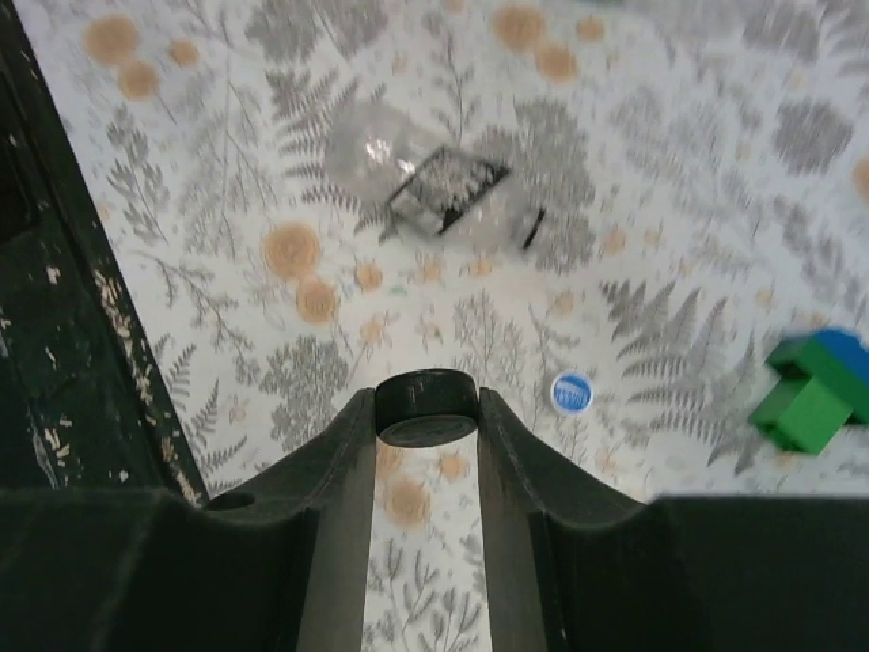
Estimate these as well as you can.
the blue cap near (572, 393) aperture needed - 3 cm
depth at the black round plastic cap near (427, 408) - 14 cm
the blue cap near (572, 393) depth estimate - 34 cm
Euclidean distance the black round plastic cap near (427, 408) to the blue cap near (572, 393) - 23 cm
